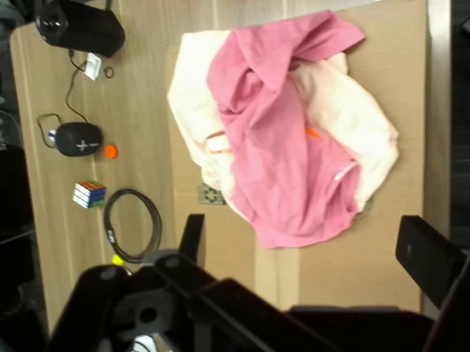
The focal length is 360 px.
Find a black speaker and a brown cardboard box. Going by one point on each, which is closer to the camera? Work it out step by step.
Black speaker: at (78, 139), depth ≈ 95.2 cm
Brown cardboard box: at (351, 278), depth ≈ 45.5 cm
Depths: 45.5 < 95.2
Answer: brown cardboard box
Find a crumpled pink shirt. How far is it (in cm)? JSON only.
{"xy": [277, 170], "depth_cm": 41.1}
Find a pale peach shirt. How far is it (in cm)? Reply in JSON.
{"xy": [353, 109], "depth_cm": 40.4}
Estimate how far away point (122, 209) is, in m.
1.02
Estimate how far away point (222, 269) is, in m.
0.55
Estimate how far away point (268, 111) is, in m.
0.38
